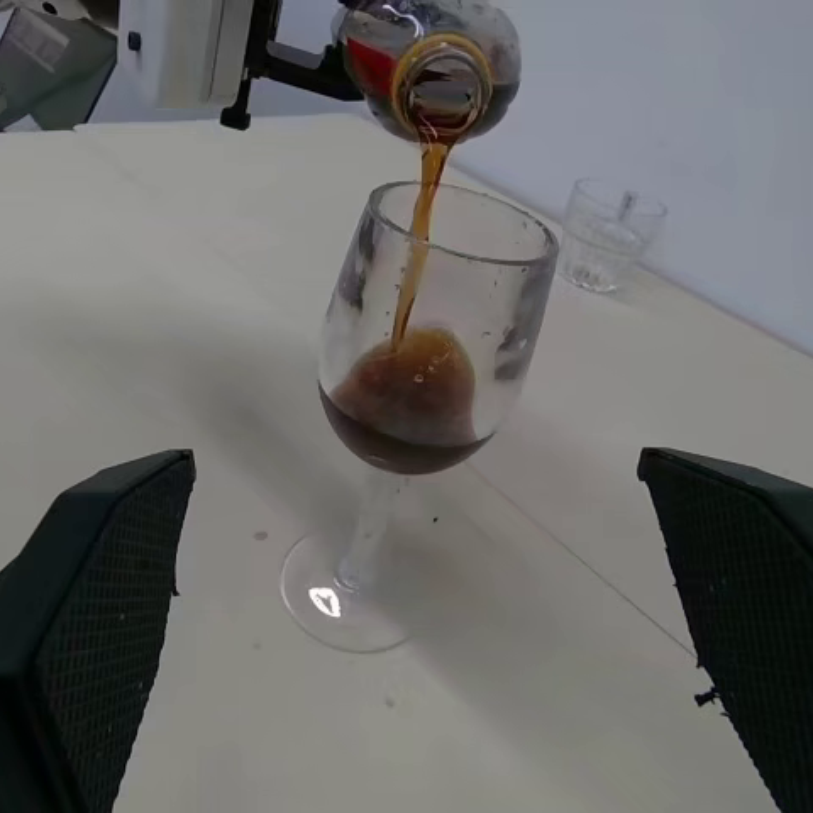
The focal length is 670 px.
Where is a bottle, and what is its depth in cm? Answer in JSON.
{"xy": [432, 63], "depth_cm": 18.1}
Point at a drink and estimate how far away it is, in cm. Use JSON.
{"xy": [402, 407], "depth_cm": 19.9}
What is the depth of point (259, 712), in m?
0.24
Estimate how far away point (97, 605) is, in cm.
6.8
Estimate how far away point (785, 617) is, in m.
0.07
